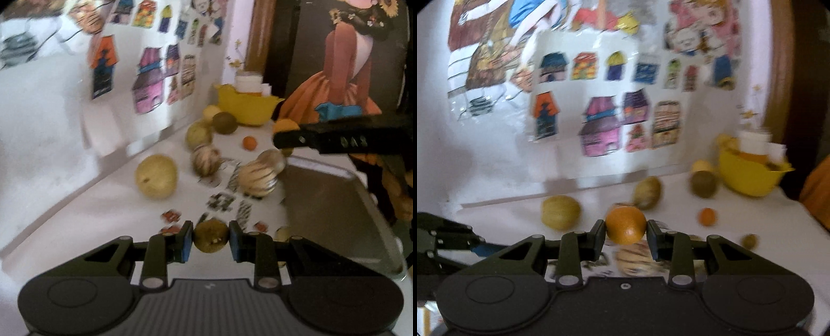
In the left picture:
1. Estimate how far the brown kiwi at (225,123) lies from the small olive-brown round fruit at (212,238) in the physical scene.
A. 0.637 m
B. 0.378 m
B. 0.378 m
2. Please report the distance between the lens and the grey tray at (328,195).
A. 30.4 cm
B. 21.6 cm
A. 30.4 cm
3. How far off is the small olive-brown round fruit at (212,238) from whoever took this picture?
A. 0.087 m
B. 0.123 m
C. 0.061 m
B. 0.123 m
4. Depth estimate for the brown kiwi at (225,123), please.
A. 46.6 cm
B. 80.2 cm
A. 46.6 cm
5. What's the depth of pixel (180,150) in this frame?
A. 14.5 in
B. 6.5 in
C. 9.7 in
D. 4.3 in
A. 14.5 in
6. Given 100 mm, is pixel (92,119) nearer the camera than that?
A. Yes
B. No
B. No
